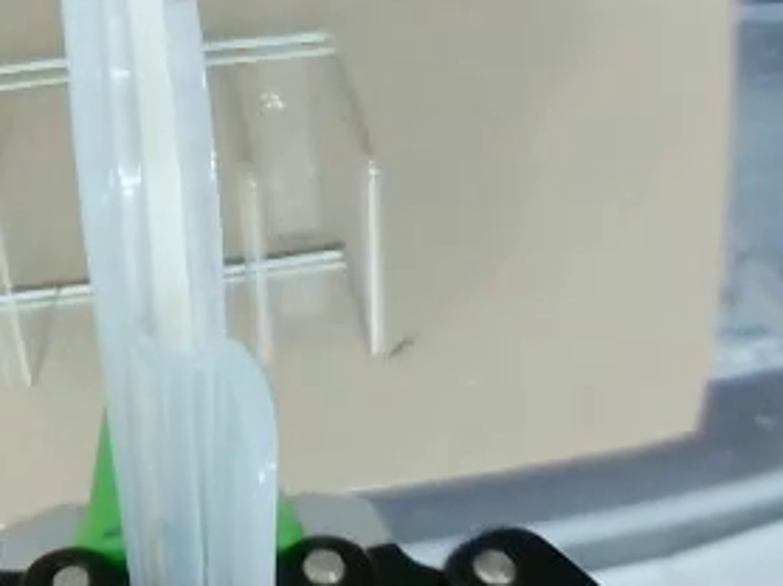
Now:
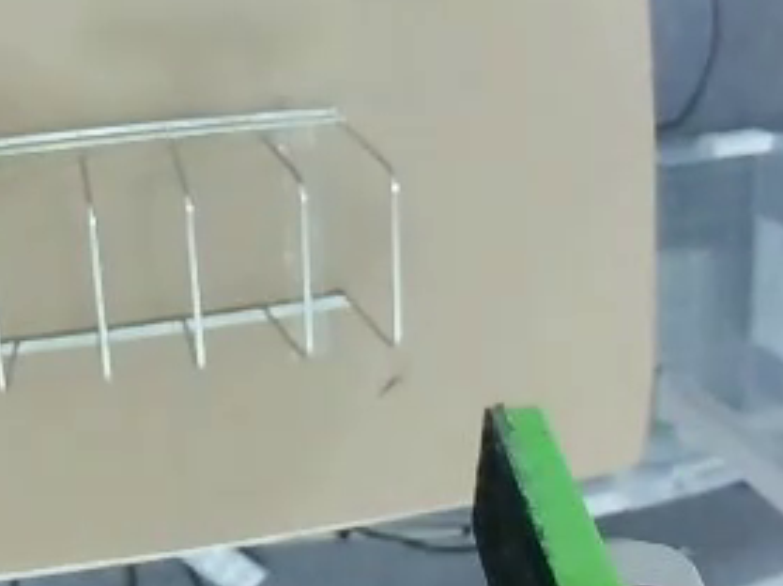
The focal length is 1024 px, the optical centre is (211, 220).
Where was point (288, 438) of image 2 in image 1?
[269, 407]
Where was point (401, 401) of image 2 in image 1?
[402, 369]
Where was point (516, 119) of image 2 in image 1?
[551, 45]
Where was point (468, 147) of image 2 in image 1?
[489, 79]
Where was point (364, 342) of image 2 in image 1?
[358, 305]
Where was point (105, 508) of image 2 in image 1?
[65, 476]
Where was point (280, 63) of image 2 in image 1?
out of view
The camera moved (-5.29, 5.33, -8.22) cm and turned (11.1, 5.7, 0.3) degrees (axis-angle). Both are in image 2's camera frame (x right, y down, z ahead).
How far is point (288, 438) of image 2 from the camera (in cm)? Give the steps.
In image 1: (269, 407)
Lens distortion: small
With the camera's turn undone = (269, 407) rotated by (-11.1, -5.7, -0.3) degrees = (169, 622)
Disparity in y = 622 − 438 = 184 px
Pixels from centre = 622 − 220 = 402 px
Depth = (focal length × move down − pixels from centre × move ahead) / disparity = (1024 × 5.33 − 402 × (-8.22)) / 184 = (5457.92 − (-3304.44)) / 184 = 8762.36 / 184 = 47.6 cm
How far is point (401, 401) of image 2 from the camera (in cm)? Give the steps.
In image 1: (402, 369)
Lens distortion: small
With the camera's turn undone = (402, 369) rotated by (-11.1, -5.7, -0.3) degrees = (306, 576)
Disparity in y = 576 − 401 = 175 px
Pixels from centre = 576 − 220 = 356 px
Depth = (focal length × move down − pixels from centre × move ahead) / disparity = (1024 × 5.33 − 356 × (-8.22)) / 175 = (5457.92 − (-2926.32)) / 175 = 8384.24 / 175 = 47.9 cm
